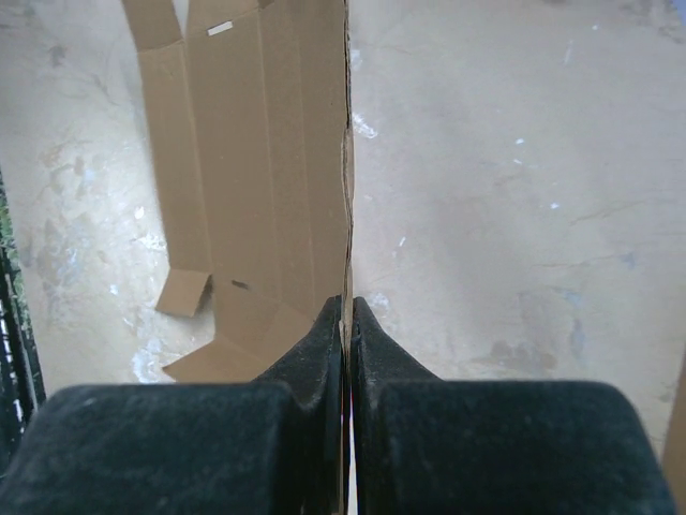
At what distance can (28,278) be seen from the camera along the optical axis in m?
0.359

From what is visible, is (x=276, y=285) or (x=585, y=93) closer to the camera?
(x=276, y=285)

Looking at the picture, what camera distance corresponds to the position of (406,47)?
0.425 metres

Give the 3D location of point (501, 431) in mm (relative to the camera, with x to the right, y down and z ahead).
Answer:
(12, 13, 32)

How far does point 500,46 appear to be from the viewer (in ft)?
1.415

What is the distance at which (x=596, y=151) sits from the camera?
0.413 meters

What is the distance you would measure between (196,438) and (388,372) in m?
0.056

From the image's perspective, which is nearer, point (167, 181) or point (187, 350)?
point (167, 181)

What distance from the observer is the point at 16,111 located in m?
0.389

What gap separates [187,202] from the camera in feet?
0.998

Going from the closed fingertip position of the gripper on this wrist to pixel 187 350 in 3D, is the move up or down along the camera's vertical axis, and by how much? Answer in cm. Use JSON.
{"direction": "down", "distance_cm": 5.8}

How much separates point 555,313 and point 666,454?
145mm

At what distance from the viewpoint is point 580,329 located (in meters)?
0.375

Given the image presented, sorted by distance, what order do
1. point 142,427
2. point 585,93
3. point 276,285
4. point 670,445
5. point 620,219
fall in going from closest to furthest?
1. point 142,427
2. point 276,285
3. point 670,445
4. point 620,219
5. point 585,93

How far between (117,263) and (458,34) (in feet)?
1.310

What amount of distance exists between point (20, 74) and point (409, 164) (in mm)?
381

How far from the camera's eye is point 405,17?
1.418 ft

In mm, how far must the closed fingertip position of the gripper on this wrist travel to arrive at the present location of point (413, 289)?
232

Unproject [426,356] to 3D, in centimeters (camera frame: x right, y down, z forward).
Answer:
(6.5, 8.1, 36.3)

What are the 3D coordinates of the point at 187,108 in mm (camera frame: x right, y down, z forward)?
(-110, -104, 281)

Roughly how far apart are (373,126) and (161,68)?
194 mm

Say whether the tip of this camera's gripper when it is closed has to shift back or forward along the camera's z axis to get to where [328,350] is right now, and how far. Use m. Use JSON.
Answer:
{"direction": "back", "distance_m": 0.052}

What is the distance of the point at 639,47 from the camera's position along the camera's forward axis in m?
0.441

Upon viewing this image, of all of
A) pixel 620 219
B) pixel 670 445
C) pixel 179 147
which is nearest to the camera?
pixel 179 147

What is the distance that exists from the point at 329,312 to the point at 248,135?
0.159 meters

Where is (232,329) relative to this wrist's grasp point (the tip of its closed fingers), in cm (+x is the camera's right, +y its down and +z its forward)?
(-8.4, 3.2, 15.3)
